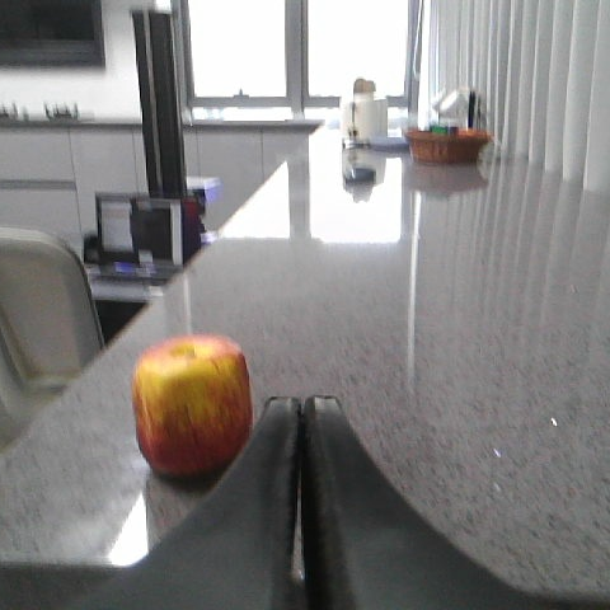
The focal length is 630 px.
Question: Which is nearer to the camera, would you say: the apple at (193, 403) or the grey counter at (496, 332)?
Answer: The apple is nearer.

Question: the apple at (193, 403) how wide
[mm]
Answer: 63 millimetres or so.

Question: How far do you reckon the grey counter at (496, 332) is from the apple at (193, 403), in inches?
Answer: About 12.7 inches.

